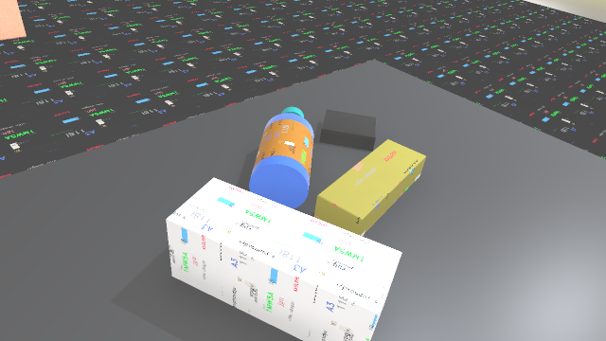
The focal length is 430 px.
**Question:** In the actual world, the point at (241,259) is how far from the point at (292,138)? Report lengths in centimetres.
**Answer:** 17.7 centimeters

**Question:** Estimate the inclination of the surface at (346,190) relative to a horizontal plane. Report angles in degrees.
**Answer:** 0 degrees

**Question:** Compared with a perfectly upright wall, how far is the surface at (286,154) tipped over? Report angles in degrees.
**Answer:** 83 degrees

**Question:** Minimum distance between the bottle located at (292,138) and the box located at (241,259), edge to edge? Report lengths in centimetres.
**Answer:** 4.9 centimeters

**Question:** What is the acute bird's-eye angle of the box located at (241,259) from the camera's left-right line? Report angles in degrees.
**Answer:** 25 degrees

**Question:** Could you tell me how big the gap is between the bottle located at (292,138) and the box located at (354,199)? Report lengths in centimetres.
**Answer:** 1.0 centimeters

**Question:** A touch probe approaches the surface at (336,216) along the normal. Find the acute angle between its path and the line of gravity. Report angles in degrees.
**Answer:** 90 degrees

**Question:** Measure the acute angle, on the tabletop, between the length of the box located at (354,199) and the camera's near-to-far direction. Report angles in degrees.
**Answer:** 32 degrees

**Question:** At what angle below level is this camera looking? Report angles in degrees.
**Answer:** 36 degrees

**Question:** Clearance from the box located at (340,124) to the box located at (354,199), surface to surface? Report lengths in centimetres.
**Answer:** 1.9 centimeters

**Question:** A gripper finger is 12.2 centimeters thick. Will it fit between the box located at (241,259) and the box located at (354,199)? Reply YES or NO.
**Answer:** NO

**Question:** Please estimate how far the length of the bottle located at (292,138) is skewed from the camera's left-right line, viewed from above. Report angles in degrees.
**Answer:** 86 degrees

